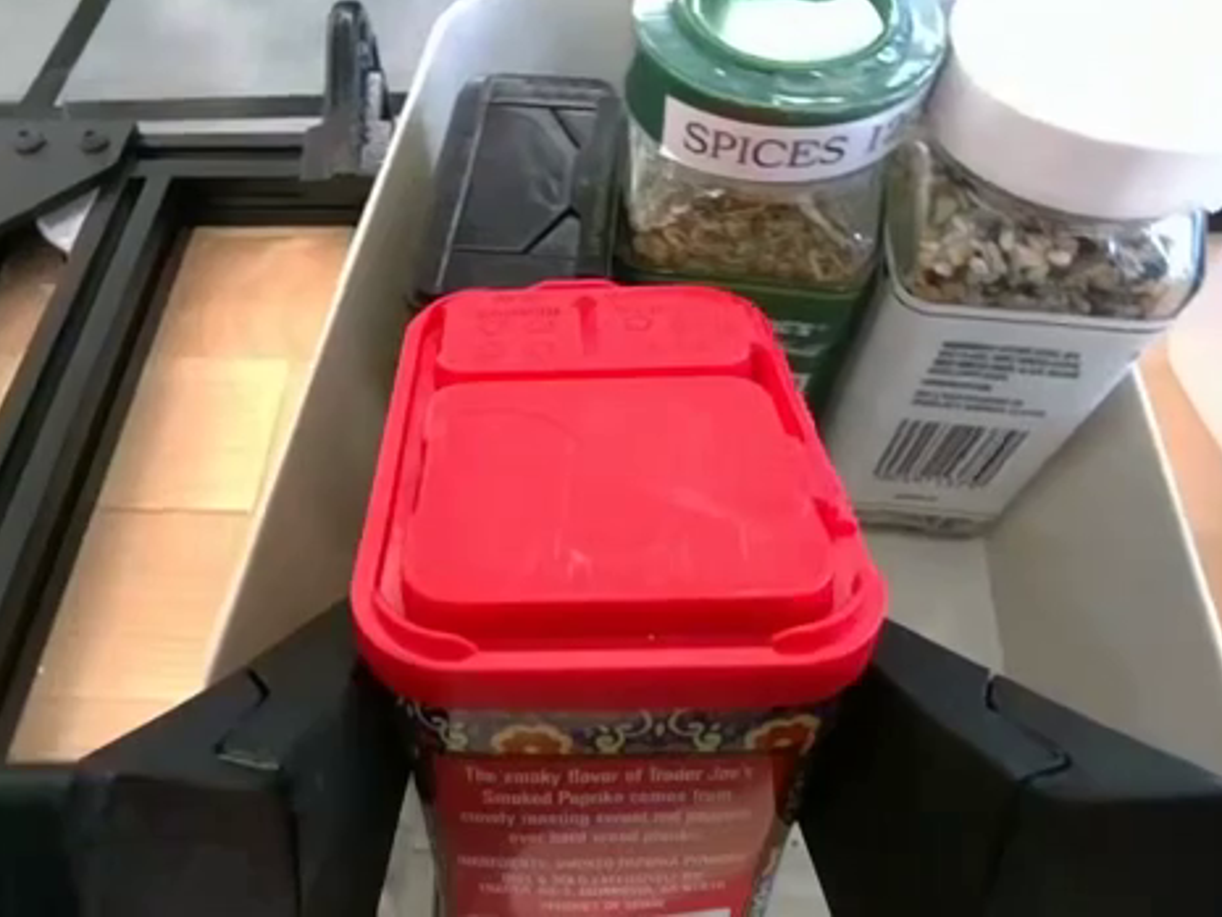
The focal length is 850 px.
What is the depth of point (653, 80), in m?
0.121
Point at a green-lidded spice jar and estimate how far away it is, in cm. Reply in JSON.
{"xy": [763, 153], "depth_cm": 11.9}
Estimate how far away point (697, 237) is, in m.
0.132
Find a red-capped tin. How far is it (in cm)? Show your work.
Location: (618, 563)
Edges: (350, 599), (884, 599)
Size in pixels = 884 − 350 = 534 px
Real size ≈ 4.5 cm
Distance = focal length × real size / size in pixels = 850 × 4.5 / 534 = 7.2 cm
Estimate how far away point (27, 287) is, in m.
0.242
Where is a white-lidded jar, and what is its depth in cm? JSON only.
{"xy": [1049, 208], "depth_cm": 11.6}
